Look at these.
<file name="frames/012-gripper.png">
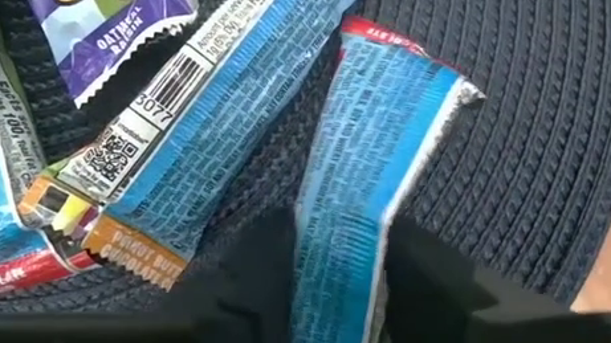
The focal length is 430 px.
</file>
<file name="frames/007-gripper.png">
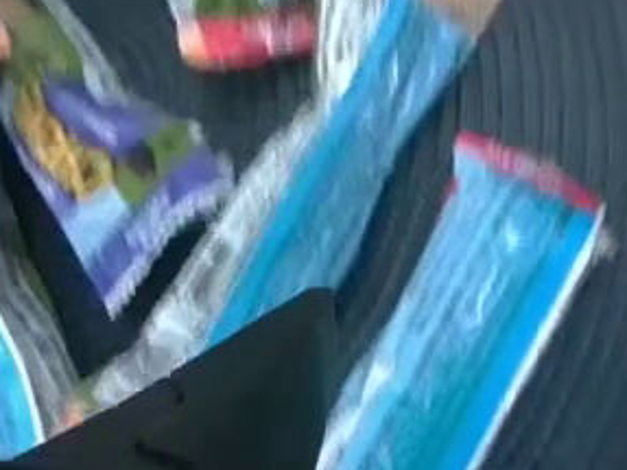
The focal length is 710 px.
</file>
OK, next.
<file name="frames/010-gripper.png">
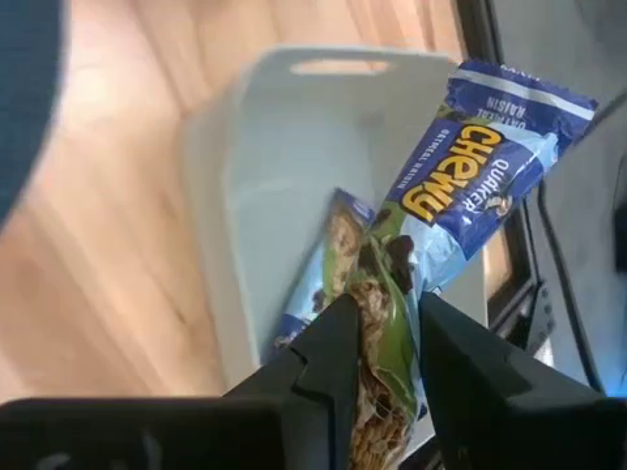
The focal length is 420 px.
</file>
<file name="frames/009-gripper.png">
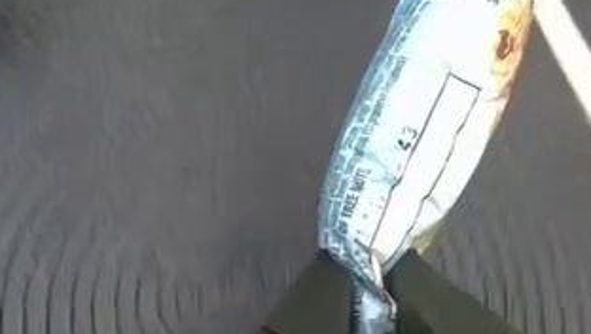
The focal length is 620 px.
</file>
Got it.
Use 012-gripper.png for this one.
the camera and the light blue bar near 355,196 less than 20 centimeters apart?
Yes

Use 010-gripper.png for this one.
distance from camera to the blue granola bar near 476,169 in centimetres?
Approximately 10.8 centimeters.

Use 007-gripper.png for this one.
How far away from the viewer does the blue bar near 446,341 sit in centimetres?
Roughly 13.8 centimeters from the viewpoint.

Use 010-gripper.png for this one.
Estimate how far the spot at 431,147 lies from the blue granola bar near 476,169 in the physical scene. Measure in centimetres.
Roughly 1.4 centimeters in a straight line.

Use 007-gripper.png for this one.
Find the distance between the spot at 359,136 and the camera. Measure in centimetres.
Somewhere near 16.3 centimeters.

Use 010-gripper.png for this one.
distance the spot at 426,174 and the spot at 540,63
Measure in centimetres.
Roughly 245.1 centimeters.

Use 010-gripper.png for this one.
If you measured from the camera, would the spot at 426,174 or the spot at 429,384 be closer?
I'd say the spot at 429,384.

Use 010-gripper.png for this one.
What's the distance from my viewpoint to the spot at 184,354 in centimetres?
22.2 centimeters.

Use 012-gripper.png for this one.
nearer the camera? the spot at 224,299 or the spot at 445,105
It looks like the spot at 224,299 is nearer.

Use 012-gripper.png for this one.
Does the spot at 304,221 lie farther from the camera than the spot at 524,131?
No

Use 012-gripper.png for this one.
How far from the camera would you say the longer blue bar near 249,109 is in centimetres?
Somewhere near 10.8 centimeters.

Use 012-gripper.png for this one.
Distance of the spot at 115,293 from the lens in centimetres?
That's 11.2 centimeters.

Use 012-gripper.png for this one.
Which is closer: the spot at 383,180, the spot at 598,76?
The spot at 383,180 is closer to the camera.

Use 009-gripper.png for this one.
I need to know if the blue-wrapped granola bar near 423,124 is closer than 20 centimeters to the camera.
Yes

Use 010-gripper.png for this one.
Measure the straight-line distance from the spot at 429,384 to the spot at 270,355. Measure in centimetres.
Straight line: 16.4 centimeters.

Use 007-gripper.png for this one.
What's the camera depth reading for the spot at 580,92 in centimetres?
The depth is 16.2 centimeters.

